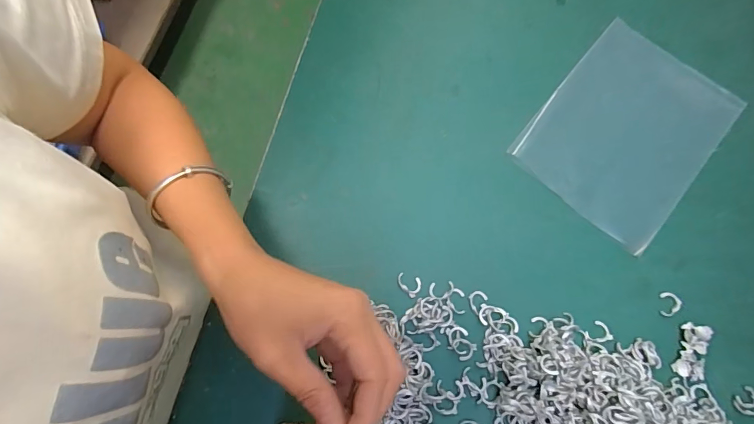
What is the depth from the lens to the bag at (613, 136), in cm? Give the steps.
Opposite edges: (687, 64), (576, 213)
Actual span parallel to the image plane ≈ 17.8 cm
Span in pixels = √((687 - 576)² + (213 - 64)²) = 186 px
Focal length ≈ 400 px
Depth = focal length × actual span / span in pixels = 400 × 17.8 / 186 = 38.3 cm
